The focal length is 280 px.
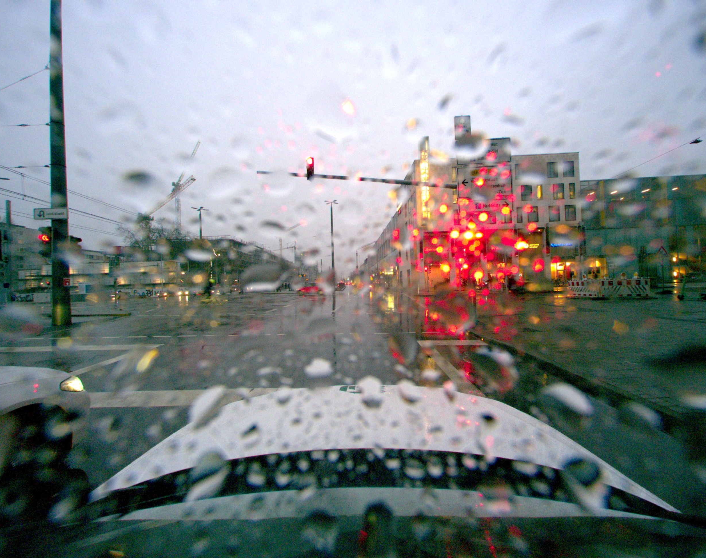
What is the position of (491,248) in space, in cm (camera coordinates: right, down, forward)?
(2402, -516, 4749)

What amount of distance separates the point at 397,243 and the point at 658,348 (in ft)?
189

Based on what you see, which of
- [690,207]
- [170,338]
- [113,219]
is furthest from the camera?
[690,207]

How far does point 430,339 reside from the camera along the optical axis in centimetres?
701

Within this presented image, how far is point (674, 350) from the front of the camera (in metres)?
4.83

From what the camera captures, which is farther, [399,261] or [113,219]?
[399,261]

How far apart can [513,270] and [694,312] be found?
39.1 metres

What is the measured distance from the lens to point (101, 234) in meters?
11.1

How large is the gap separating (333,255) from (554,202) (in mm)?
37895

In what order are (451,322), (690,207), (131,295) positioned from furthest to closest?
1. (131,295)
2. (690,207)
3. (451,322)

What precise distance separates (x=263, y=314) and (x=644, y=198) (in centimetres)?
6502

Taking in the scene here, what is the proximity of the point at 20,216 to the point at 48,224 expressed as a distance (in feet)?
2.41

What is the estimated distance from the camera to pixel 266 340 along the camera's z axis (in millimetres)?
7118

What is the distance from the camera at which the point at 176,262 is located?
237ft

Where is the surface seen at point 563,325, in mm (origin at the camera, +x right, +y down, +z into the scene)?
(6098, 1319, 7873)

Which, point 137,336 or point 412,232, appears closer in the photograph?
point 137,336

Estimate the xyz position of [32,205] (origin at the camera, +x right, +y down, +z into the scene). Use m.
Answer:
(-11.35, -2.56, 10.08)

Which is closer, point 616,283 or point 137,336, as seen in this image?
point 137,336

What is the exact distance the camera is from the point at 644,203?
46146 millimetres

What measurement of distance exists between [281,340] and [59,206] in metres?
10.1

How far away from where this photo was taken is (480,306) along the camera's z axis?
14.0m

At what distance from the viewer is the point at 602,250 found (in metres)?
14.9

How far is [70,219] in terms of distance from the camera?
10.3 metres
